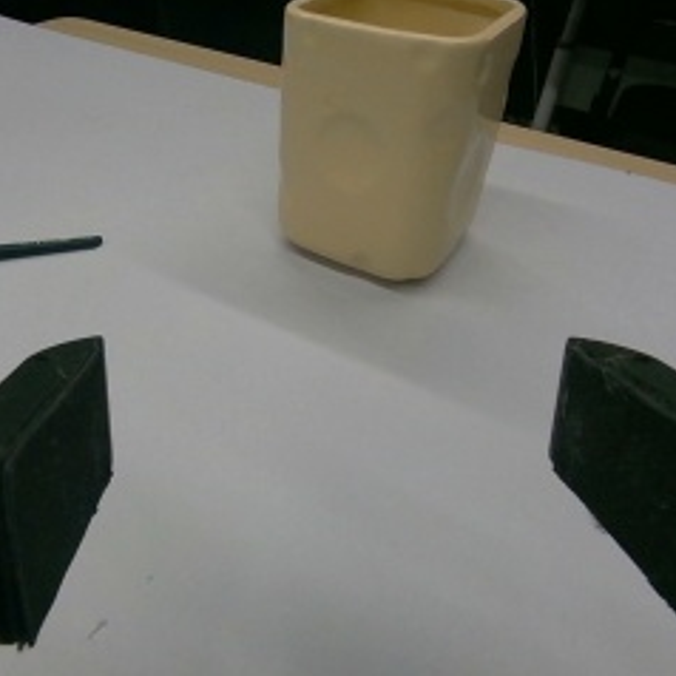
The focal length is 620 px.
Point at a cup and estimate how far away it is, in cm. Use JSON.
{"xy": [396, 58], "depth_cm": 22.1}
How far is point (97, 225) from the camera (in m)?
0.322
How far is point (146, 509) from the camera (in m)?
0.196
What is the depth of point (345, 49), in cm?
22.9
